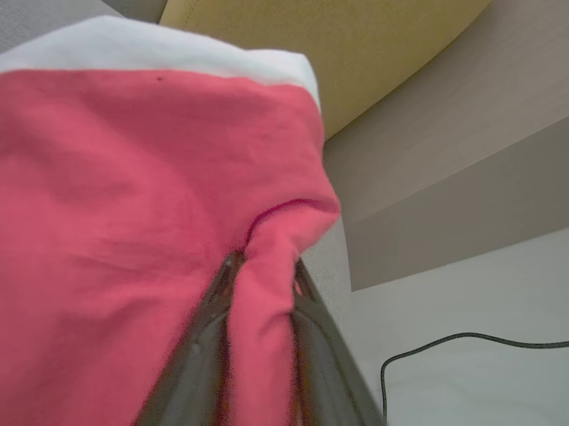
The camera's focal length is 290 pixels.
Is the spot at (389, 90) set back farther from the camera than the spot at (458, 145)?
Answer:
yep
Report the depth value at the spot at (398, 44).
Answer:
The spot at (398, 44) sits 38.0 centimeters from the camera.
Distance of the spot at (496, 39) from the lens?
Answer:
The distance from the camera to the spot at (496, 39) is 38.2 centimeters.
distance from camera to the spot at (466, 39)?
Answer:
Seen from the camera, the spot at (466, 39) lies at a depth of 41.3 centimeters.
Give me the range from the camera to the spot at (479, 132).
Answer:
The camera's distance to the spot at (479, 132) comes out to 35.3 centimeters.
